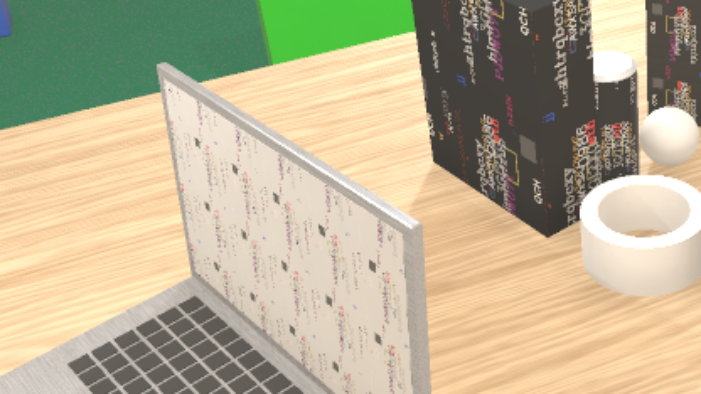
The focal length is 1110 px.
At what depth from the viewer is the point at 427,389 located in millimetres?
710

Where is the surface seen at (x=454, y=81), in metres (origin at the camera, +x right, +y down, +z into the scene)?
(0.092, -0.103, 0.989)

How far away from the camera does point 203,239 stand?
92.8 centimetres

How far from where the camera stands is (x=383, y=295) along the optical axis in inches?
27.68

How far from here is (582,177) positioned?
0.950m

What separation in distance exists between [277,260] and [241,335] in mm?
108

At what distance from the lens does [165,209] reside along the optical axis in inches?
43.13

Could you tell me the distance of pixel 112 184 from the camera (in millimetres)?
1150

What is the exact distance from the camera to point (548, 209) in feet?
3.096

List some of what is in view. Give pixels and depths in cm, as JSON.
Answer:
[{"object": "laptop", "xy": [230, 369], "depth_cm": 86.8}]

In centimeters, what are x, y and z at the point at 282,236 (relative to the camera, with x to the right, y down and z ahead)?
(-4.7, 2.7, 79.8)

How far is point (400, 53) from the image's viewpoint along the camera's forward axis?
51.27 inches
